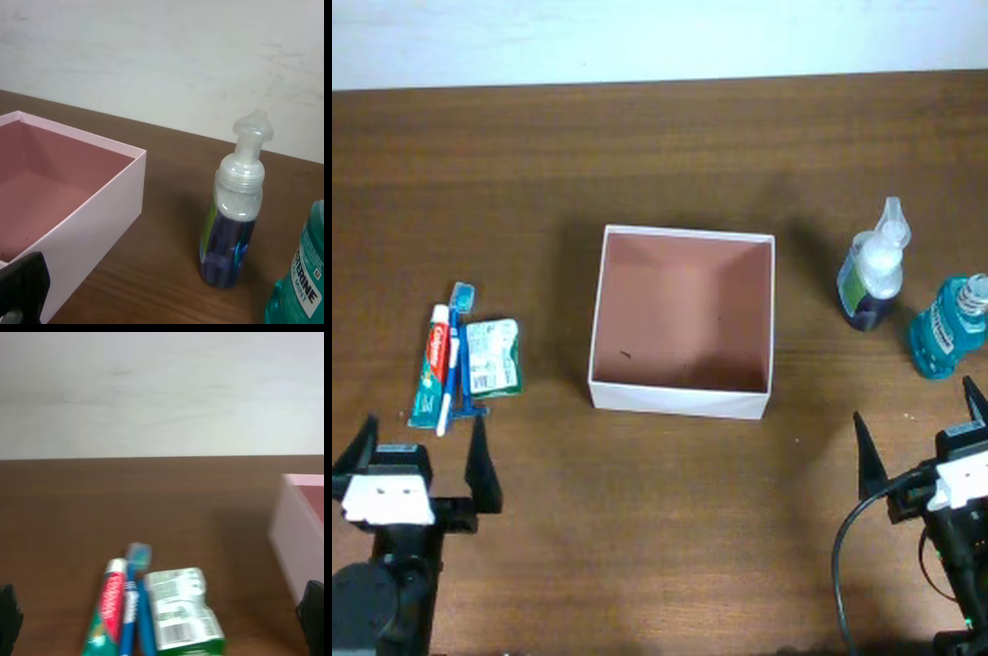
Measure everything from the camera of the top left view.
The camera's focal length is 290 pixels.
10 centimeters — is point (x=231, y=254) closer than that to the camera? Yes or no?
no
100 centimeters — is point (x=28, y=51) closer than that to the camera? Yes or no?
yes
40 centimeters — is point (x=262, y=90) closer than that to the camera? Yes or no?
no
